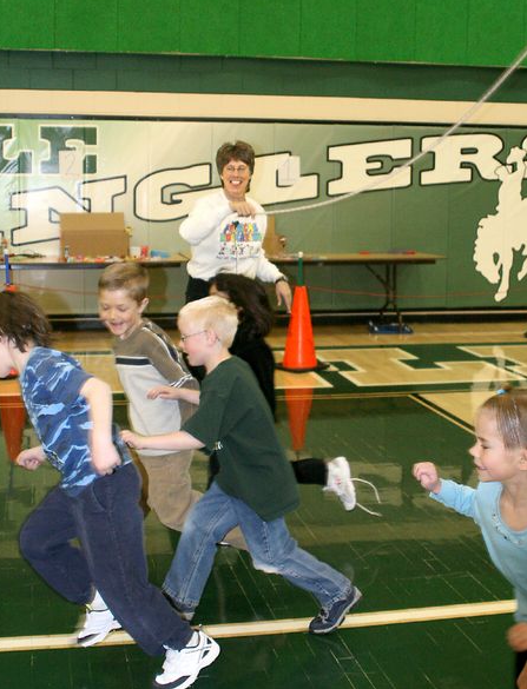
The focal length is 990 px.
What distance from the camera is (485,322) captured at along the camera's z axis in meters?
14.7

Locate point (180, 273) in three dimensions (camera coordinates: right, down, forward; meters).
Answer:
(-1.15, -0.99, 13.78)

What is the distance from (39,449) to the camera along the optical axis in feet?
12.9

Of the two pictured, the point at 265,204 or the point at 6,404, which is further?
the point at 265,204

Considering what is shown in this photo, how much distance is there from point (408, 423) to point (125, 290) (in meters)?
4.14

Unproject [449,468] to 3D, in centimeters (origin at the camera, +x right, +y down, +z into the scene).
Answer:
(132, 88, 702)

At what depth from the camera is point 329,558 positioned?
5329 millimetres

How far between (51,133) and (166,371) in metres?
9.19

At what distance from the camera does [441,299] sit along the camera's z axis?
1458cm

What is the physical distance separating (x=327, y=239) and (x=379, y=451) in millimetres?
7018

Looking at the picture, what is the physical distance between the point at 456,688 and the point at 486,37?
12015 millimetres

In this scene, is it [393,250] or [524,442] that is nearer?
[524,442]

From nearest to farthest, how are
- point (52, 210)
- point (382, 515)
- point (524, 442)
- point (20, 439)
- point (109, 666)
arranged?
point (524, 442), point (109, 666), point (382, 515), point (20, 439), point (52, 210)

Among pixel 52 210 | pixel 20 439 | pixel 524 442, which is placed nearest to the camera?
pixel 524 442

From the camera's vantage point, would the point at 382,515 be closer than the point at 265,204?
Yes

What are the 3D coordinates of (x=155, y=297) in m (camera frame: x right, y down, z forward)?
(-1.50, -0.65, 13.66)

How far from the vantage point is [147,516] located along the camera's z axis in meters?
5.99

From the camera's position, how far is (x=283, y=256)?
12.9 metres

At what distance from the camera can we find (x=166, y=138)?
44.2 feet

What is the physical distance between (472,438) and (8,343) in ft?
16.5

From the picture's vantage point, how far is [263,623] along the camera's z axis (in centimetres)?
452

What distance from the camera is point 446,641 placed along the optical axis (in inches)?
171

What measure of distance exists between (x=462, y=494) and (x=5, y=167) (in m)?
11.0
